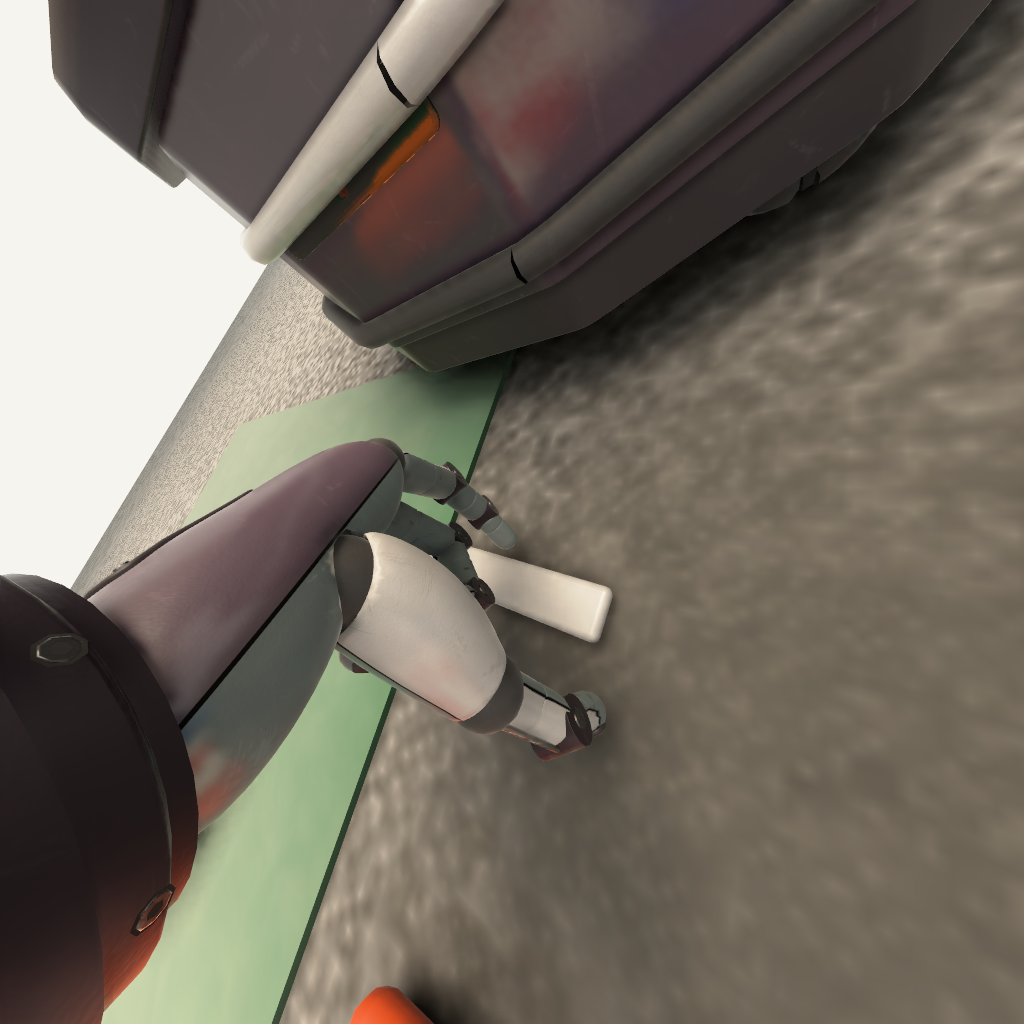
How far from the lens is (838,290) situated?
17.7cm

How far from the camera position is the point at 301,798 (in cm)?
25.2

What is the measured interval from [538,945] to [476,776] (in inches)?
2.49

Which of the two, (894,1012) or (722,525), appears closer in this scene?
(894,1012)

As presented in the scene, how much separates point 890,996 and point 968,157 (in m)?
0.314

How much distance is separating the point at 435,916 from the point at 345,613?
0.646 feet

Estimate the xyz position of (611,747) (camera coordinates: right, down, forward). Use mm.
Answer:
(43, 102, 159)

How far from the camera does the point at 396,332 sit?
0.245 meters

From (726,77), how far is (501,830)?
316 mm

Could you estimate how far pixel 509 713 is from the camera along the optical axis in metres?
0.100

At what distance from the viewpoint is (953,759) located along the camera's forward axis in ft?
0.349

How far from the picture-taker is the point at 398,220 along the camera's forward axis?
18.5cm

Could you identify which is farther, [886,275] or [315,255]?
[315,255]

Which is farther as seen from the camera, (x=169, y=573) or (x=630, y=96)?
(x=630, y=96)

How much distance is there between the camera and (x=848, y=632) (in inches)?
5.09

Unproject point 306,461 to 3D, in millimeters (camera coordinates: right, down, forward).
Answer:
(-55, -13, 98)

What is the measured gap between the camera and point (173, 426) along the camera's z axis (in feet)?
5.769

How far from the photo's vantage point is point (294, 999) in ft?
0.661

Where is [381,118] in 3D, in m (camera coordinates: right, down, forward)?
(-0.047, -0.142, 0.133)

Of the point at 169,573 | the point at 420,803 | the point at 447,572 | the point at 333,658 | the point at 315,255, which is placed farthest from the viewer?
the point at 333,658

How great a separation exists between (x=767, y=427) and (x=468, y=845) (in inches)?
9.65

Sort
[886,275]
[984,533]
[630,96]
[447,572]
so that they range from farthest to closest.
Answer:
[886,275]
[630,96]
[984,533]
[447,572]

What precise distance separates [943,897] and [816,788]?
30 mm
